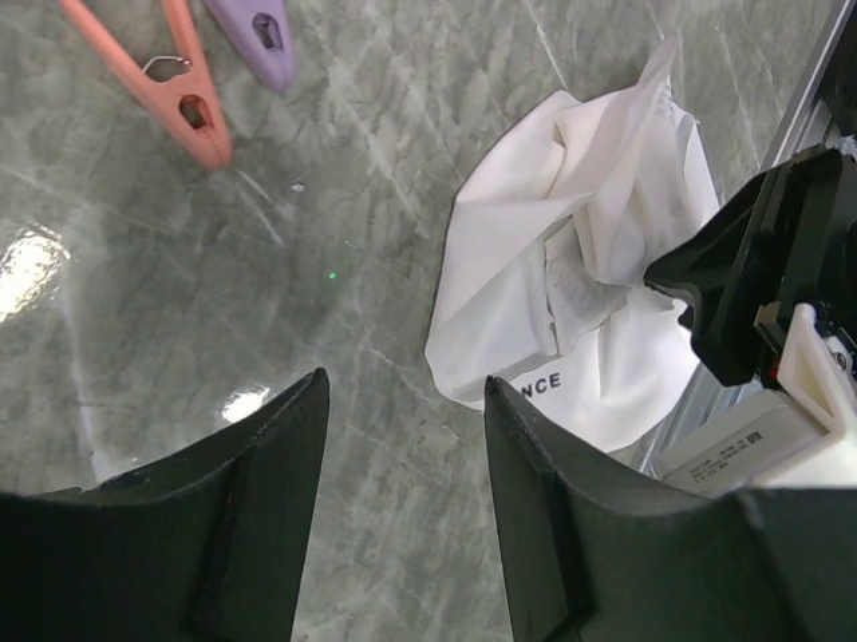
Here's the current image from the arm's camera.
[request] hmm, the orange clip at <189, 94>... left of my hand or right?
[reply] That's left.
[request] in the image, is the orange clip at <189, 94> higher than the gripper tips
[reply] Yes.
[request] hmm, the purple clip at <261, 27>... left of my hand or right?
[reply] That's left.
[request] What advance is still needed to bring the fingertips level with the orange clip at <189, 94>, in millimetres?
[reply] 77 millimetres from the fingertips.
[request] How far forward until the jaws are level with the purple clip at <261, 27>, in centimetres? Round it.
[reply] The purple clip at <261, 27> is 11 centimetres ahead.
